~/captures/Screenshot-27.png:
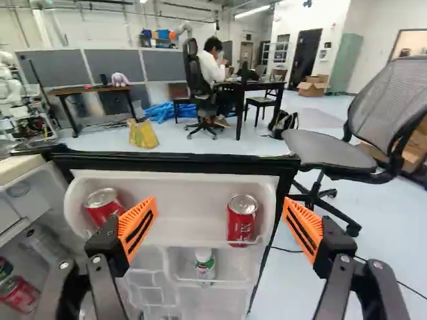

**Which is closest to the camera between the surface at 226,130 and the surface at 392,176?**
Going with the surface at 392,176.

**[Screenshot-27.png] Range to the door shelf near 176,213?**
Around 0.36 meters.

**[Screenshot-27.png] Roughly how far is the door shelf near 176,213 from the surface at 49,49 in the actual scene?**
That's roughly 3.44 meters.

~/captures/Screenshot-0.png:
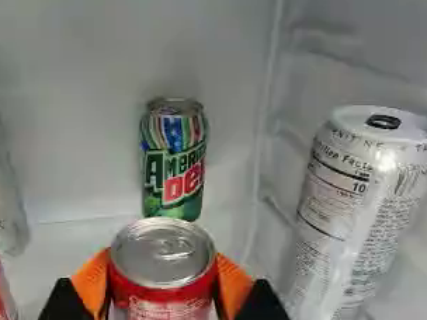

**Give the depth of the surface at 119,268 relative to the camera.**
Close to 0.15 meters.

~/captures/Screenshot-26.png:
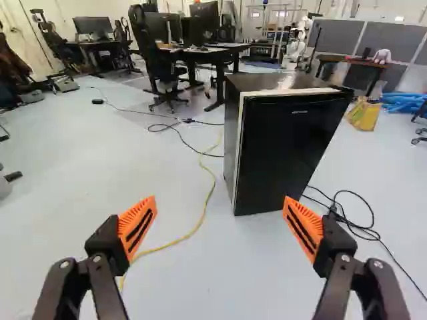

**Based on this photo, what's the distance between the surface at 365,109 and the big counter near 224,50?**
I get 1.97 meters.

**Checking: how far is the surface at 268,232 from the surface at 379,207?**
I'd say 0.94 meters.

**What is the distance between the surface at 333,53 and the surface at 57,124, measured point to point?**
It's about 4.74 meters.

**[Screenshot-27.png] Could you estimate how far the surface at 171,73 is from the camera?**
Roughly 3.33 meters from the viewpoint.

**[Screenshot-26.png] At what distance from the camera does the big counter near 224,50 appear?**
It's 1.93 meters away.

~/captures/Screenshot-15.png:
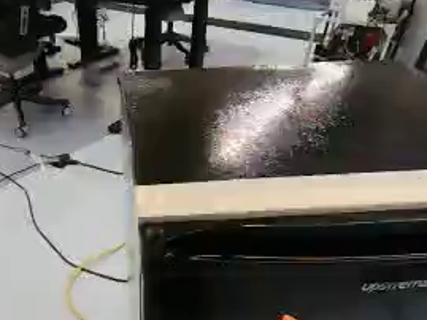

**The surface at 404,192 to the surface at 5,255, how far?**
I get 1.34 meters.

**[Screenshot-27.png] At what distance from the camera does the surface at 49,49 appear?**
2.14 meters, roughly.

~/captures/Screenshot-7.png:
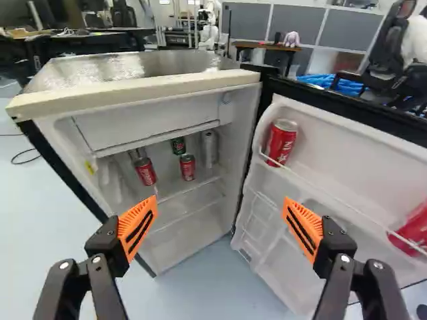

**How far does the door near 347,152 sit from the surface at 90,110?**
Best guess: 0.45 meters.

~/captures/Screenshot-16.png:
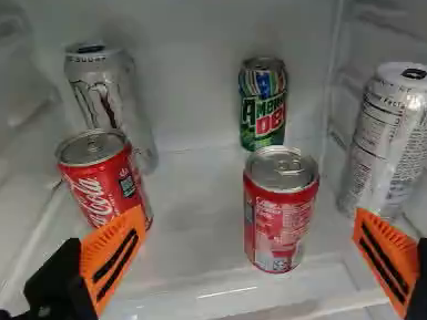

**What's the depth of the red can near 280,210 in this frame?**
0.18 meters or so.

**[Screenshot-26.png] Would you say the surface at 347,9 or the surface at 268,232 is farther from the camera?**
That would be the surface at 347,9.

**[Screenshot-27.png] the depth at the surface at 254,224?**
Looks like 0.30 meters.

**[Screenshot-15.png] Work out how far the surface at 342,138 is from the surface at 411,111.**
About 0.14 meters, straight-line.

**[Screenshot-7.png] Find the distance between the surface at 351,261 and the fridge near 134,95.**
Roughly 0.33 meters in a straight line.

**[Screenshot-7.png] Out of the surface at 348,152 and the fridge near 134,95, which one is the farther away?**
The surface at 348,152 lies farther out.

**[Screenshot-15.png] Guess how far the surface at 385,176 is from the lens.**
I'd estimate 0.41 meters.

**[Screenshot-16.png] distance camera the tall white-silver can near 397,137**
Roughly 0.19 meters.

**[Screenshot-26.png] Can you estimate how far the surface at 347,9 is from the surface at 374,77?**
It's about 1.43 meters.

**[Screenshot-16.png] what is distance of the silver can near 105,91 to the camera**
Around 0.28 meters.

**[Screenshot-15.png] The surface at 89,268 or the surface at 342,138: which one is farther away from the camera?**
The surface at 89,268 lies farther out.

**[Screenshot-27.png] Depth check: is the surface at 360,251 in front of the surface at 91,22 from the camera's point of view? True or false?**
true

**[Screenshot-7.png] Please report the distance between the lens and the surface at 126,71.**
0.32 meters.

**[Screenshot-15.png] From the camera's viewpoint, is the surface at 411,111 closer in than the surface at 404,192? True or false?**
false

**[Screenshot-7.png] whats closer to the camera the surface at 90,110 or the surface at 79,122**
It looks like the surface at 90,110 is nearer.

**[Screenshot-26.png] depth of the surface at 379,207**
1.20 meters, roughly.

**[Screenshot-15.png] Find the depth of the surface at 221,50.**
Estimated at 3.90 meters.

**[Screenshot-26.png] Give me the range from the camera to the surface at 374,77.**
Close to 2.60 meters.

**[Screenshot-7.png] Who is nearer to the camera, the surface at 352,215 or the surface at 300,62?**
The surface at 352,215, I think.

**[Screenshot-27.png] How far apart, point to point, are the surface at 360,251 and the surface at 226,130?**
Straight line: 2.27 meters.

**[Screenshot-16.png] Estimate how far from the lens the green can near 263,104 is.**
Roughly 0.33 meters.

